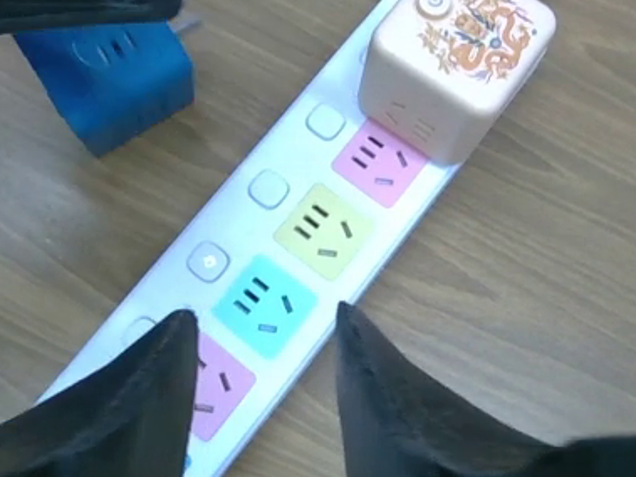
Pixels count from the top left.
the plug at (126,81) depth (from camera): 256 mm
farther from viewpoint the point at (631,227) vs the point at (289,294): the point at (631,227)
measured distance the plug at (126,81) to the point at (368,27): 124 mm
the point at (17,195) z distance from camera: 319 mm
